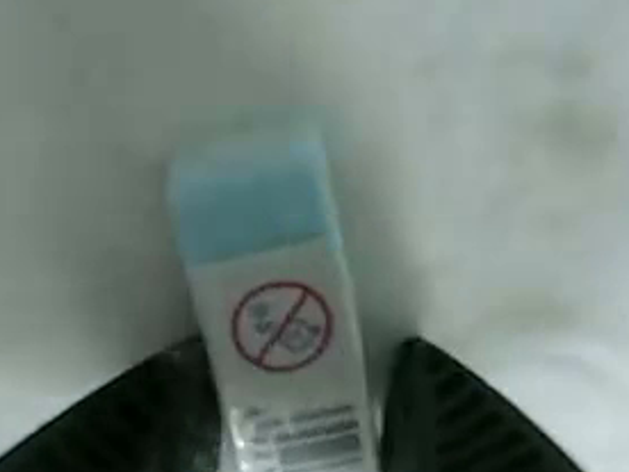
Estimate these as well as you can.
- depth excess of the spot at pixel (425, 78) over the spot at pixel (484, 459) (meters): 0.02
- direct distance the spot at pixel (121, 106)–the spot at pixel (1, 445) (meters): 0.05
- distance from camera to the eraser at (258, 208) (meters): 0.13
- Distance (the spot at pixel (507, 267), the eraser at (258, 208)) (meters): 0.04
